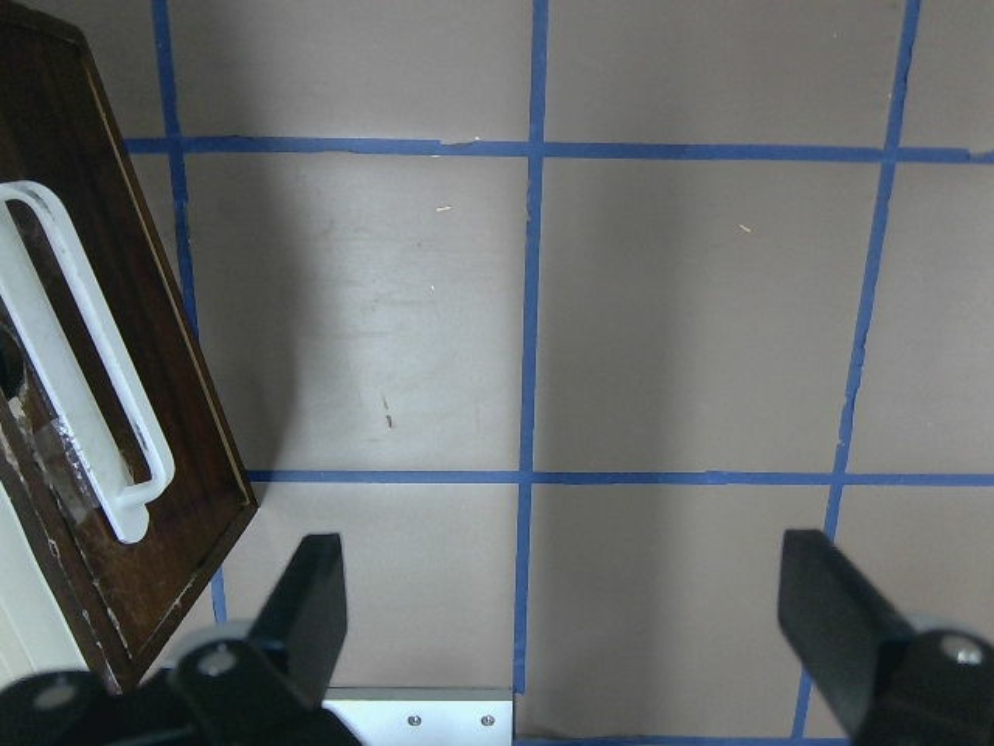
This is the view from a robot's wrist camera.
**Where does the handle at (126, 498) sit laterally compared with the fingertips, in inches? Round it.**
left by 8

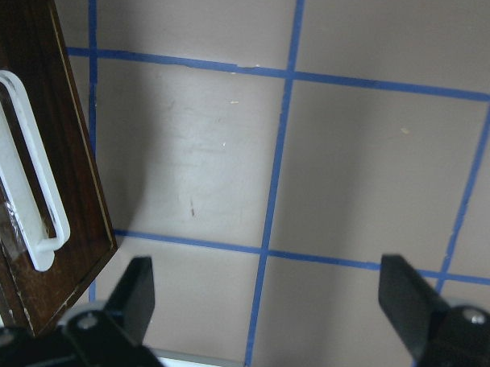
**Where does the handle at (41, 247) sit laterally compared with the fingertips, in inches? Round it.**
left by 8

